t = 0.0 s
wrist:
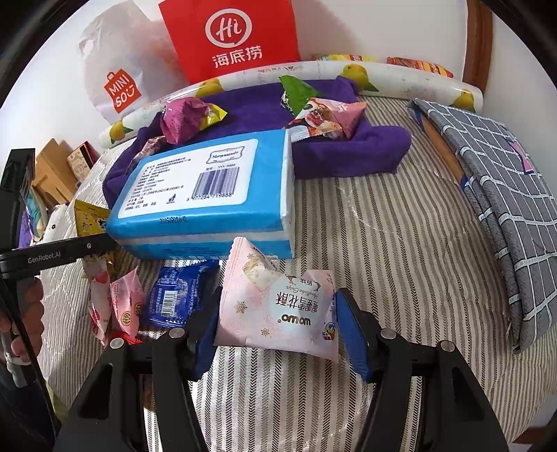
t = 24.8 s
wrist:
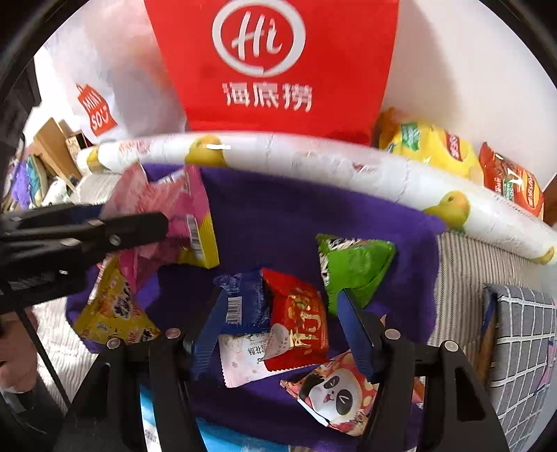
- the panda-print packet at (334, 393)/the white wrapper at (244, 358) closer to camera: panda-print packet
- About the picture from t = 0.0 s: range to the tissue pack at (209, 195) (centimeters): 12.5
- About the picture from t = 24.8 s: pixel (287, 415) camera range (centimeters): 12.3
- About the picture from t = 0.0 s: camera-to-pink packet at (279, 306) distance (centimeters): 8.9
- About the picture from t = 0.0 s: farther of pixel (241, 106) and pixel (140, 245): pixel (241, 106)
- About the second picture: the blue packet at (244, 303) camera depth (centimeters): 14.7
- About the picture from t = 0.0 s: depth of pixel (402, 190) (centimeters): 18.2
